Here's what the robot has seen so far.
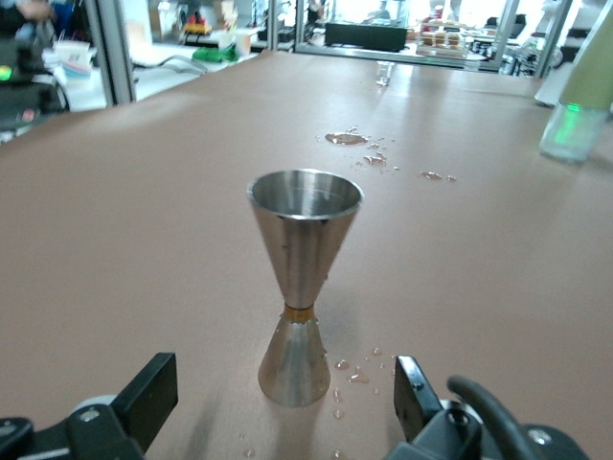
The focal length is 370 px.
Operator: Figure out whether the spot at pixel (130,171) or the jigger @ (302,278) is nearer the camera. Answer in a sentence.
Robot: Between the jigger @ (302,278) and the spot at pixel (130,171), the lens is nearest to the jigger @ (302,278).
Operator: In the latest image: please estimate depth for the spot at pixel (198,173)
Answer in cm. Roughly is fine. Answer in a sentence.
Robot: The scene depth at the spot at pixel (198,173) is 45 cm.
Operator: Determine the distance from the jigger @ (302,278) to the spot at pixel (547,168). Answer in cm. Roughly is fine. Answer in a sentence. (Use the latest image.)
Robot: distance from the jigger @ (302,278) to the spot at pixel (547,168) is roughly 56 cm
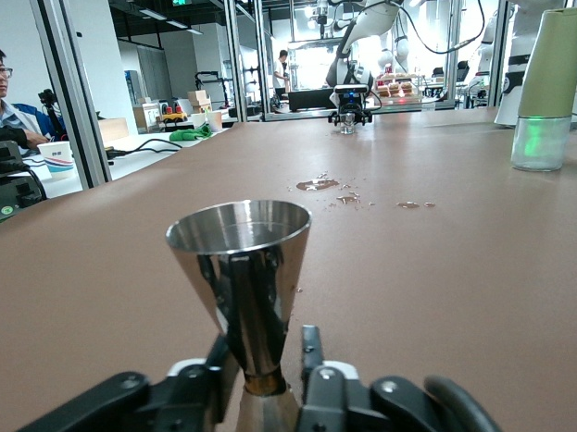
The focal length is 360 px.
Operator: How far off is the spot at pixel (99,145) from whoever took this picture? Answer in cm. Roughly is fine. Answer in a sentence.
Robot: The depth of the spot at pixel (99,145) is 65 cm.
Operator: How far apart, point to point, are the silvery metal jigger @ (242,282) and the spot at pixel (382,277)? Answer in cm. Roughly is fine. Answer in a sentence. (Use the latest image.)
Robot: The silvery metal jigger @ (242,282) and the spot at pixel (382,277) are 22 cm apart.
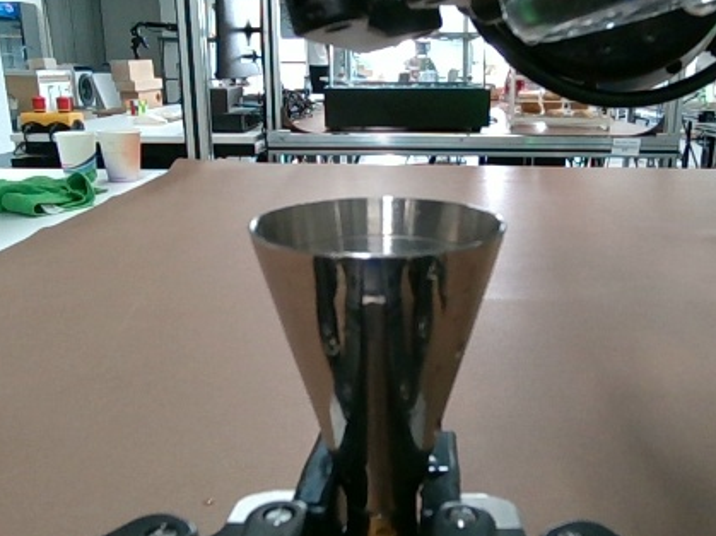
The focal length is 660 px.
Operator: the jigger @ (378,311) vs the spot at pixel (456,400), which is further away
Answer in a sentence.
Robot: Between the jigger @ (378,311) and the spot at pixel (456,400), the more distant from the lens is the spot at pixel (456,400).
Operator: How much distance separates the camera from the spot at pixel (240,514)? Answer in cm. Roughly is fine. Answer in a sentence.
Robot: In this image, the depth of the spot at pixel (240,514) is roughly 13 cm.
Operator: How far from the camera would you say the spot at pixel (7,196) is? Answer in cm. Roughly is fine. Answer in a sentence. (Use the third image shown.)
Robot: Measured from the camera, the spot at pixel (7,196) is 97 cm away.
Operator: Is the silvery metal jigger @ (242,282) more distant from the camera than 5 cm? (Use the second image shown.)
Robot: Yes.
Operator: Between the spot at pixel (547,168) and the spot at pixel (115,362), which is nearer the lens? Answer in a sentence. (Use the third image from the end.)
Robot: From the camera's viewpoint, the closer of the spot at pixel (115,362) and the spot at pixel (547,168) is the spot at pixel (115,362).
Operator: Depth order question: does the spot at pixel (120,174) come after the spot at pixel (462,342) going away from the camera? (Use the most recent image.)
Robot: Yes.
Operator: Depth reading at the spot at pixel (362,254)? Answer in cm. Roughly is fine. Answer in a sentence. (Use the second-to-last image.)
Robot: The spot at pixel (362,254) has a depth from the camera of 35 cm.
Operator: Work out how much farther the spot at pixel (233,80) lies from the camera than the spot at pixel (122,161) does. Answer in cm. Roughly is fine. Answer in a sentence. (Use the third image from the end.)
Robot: From the camera, the spot at pixel (233,80) is more distant than the spot at pixel (122,161) by 55 cm.
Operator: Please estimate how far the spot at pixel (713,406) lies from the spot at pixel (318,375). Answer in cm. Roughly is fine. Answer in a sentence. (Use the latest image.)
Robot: The vector from the spot at pixel (713,406) to the spot at pixel (318,375) has a length of 36 cm.
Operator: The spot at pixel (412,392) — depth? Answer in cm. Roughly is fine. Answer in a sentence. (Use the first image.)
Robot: The distance between the camera and the spot at pixel (412,392) comes out to 12 cm.
